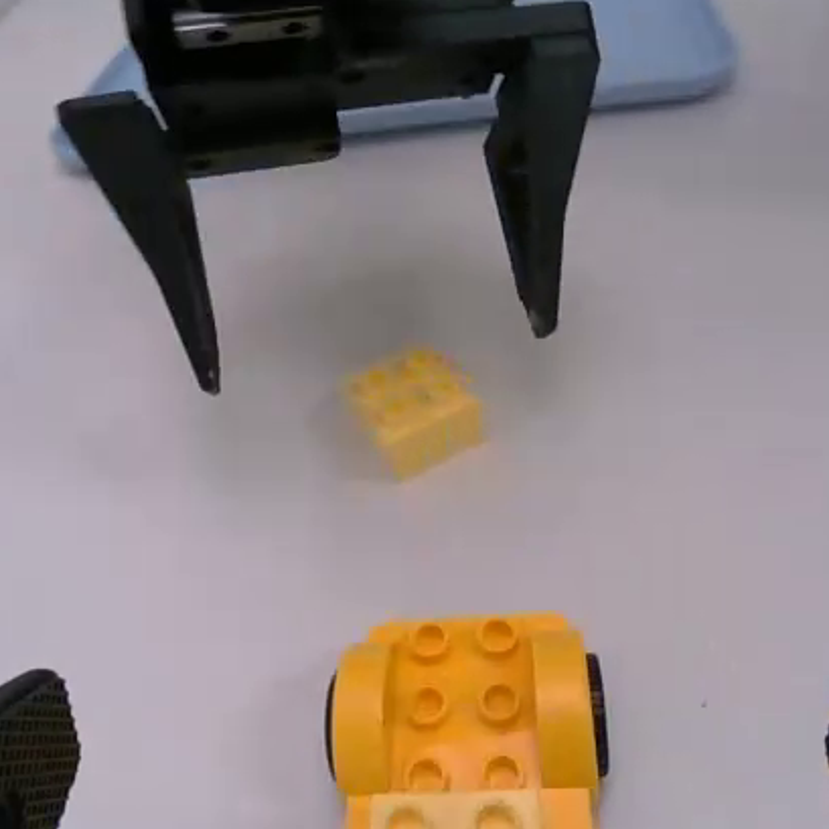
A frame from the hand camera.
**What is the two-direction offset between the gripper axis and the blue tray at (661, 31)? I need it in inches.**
4.7 inches right / 3.0 inches up

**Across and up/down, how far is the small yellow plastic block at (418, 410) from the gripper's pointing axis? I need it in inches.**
0.4 inches left / 1.3 inches down

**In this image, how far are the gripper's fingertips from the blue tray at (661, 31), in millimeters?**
449 millimeters

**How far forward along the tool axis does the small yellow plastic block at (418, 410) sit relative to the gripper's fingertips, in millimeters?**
154 millimeters

